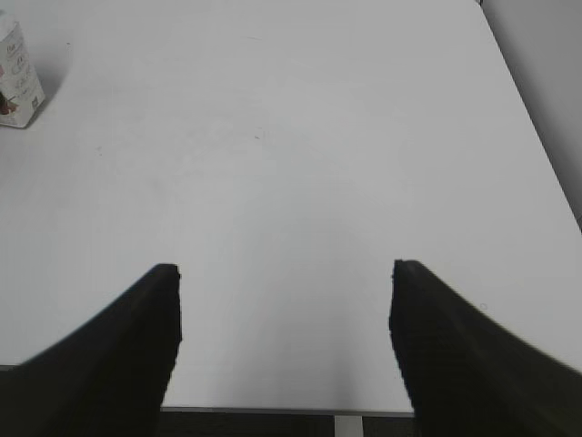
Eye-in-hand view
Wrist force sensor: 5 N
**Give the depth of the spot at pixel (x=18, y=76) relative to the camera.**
I'd say 41.2 cm.

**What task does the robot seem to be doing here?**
Unclear; the gripper is over a mostly empty surface

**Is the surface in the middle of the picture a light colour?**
Yes, it's whitish

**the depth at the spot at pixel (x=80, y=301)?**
It's about 35.4 cm away.

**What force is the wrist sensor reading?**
5 N

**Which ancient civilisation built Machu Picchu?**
The Inca

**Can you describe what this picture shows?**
Two dark gripper fingers reach in from the bottom over a mostly bare, whitish tabletop, with part of a white patterned object at the upper left edge.

